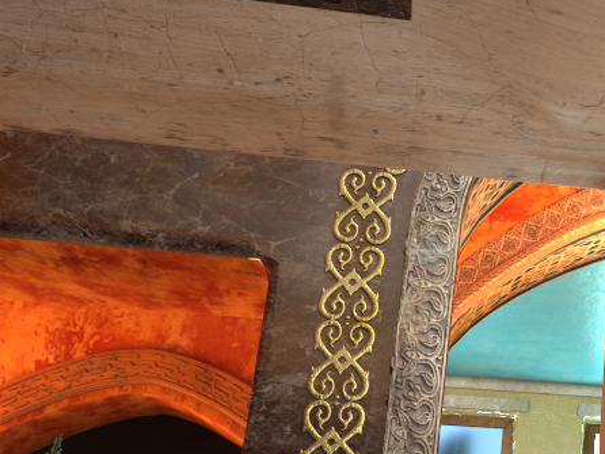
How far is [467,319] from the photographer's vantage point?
888 cm

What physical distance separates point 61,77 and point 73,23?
0.64 feet

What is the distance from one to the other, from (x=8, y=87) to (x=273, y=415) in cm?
226

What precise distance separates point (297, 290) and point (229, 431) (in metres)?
3.27

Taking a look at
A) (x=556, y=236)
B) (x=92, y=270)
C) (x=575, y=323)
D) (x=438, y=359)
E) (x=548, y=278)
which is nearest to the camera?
(x=438, y=359)

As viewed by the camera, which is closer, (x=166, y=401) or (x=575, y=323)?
(x=166, y=401)

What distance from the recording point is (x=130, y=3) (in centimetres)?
280

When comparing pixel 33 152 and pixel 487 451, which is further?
pixel 487 451

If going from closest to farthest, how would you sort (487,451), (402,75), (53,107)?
(402,75) < (53,107) < (487,451)

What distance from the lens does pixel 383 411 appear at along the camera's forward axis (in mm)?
4979

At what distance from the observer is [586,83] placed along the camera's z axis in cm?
261

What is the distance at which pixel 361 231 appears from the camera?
524 cm

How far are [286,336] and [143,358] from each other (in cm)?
344

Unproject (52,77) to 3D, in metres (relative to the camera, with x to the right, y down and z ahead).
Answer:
(-0.56, -0.35, 3.04)

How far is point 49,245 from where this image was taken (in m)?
5.40

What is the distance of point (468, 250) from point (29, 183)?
383 centimetres

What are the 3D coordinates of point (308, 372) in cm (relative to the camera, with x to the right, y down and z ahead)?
(4, 61, 506)

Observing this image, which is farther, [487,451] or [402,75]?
[487,451]

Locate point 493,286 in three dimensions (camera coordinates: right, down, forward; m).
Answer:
(1.34, 0.43, 8.34)

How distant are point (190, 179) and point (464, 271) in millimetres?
3490

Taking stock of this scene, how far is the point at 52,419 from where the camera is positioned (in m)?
8.52

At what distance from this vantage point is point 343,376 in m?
5.04

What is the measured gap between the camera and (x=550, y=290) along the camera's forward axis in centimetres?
1145
